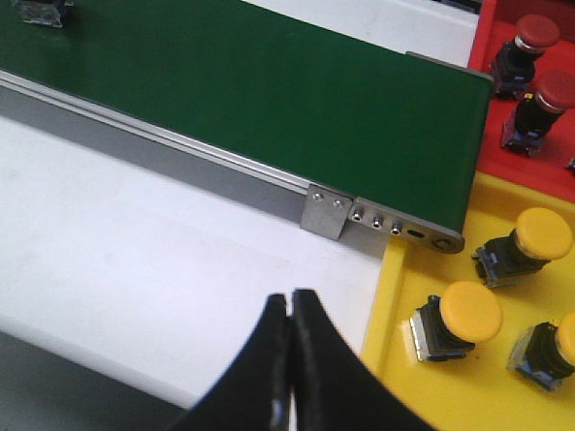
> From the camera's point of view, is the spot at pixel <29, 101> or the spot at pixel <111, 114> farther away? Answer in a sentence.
The spot at pixel <29, 101> is farther.
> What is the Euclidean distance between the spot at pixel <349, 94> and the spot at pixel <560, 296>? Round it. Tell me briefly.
Best guess: 9 inches.
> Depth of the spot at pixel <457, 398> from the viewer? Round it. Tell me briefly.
Approximately 14 inches.
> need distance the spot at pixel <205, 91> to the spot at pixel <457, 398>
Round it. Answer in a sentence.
I get 11 inches.
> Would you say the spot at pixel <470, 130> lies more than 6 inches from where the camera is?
yep
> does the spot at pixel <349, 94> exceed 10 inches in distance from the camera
yep
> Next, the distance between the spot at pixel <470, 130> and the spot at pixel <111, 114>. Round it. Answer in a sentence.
It comes to 11 inches.
